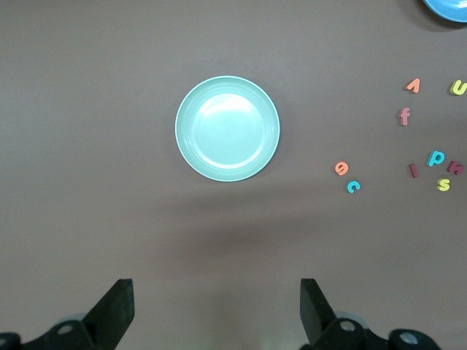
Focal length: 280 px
the plate at (228, 129) from gripper fingertips:
41.7 centimeters.
